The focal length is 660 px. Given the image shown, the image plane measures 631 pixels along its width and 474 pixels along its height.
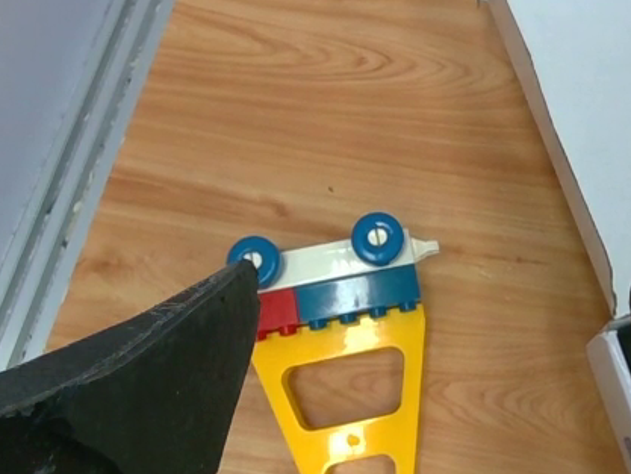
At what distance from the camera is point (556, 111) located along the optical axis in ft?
1.123

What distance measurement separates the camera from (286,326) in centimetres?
35.1

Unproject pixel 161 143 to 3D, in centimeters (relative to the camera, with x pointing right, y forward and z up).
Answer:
(-9.6, 44.6, 6.1)

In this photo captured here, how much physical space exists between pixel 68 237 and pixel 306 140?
6.64 inches

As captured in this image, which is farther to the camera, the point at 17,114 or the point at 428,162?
the point at 17,114

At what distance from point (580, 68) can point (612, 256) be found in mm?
114

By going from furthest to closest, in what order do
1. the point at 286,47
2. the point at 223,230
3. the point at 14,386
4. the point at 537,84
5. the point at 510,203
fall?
the point at 286,47 → the point at 223,230 → the point at 510,203 → the point at 537,84 → the point at 14,386

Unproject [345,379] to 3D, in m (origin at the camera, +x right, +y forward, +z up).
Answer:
(0.019, 0.376, -0.080)

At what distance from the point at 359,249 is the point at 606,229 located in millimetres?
126

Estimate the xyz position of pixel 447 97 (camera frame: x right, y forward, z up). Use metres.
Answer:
(0.086, 0.417, 0.091)

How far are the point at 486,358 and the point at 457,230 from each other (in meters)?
0.078

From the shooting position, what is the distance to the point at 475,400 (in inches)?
14.11

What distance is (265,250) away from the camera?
0.343m

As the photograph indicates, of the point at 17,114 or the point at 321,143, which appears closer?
the point at 321,143

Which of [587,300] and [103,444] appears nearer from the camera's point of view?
[103,444]

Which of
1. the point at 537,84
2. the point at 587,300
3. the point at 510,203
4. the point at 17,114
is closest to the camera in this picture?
the point at 537,84

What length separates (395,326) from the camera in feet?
1.156

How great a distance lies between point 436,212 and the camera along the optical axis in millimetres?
396

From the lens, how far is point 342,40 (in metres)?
0.445

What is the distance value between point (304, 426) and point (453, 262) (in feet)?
0.403

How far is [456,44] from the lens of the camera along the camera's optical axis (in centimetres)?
42.8

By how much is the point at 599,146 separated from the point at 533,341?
117mm

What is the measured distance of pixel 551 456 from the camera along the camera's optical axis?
1.120 ft
